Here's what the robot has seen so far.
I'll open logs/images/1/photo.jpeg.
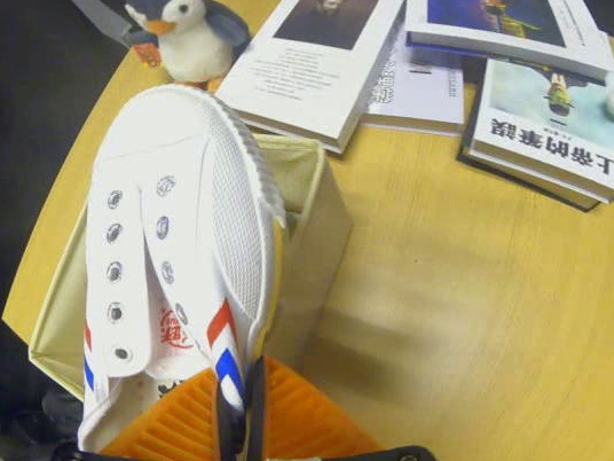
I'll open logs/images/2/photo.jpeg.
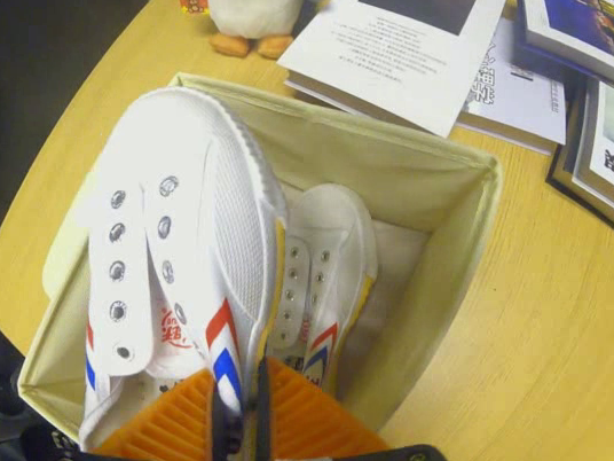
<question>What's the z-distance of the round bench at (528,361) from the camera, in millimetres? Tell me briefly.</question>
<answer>Approximately 286 mm.</answer>
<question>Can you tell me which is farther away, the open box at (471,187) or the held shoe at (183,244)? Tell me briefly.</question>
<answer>The open box is the more distant one.</answer>
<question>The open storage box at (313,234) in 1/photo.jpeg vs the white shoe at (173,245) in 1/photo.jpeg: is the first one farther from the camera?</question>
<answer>Yep</answer>
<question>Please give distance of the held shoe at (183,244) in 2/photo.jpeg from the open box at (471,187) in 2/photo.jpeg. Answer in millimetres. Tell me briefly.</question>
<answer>Roughly 155 mm in a straight line.</answer>
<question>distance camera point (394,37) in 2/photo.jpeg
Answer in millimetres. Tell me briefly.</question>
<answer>Maybe 309 mm.</answer>
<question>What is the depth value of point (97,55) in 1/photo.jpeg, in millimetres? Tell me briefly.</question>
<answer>Around 858 mm.</answer>
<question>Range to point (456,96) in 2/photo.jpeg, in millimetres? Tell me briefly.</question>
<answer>That's 286 mm.</answer>
